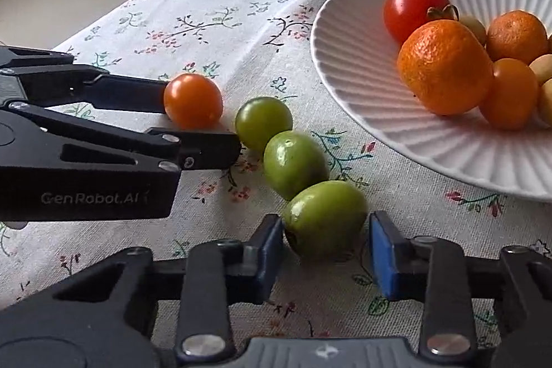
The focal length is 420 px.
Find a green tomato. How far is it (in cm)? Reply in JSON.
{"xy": [261, 117], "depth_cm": 19.2}
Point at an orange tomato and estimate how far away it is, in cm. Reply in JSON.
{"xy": [193, 102], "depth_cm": 20.2}
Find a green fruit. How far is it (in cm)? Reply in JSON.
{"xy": [323, 220], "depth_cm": 13.9}
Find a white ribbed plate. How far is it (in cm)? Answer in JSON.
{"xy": [546, 165], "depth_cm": 14.8}
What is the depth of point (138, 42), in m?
0.292
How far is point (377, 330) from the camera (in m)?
0.135
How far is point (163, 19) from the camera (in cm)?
31.4
